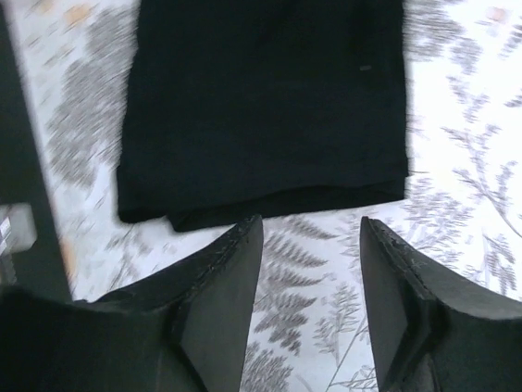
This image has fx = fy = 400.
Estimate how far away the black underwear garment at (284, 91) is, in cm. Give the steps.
Actual span ≈ 18.2 cm
Opposite edges: (128, 91), (405, 91)
Apparent span = 405 − 128 = 277 px
Depth = focal length × actual span ÷ apparent span = 400 × 18.2 ÷ 277 = 26.3 cm
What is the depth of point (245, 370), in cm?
26.8
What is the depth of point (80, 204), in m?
0.28
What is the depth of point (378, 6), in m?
0.24
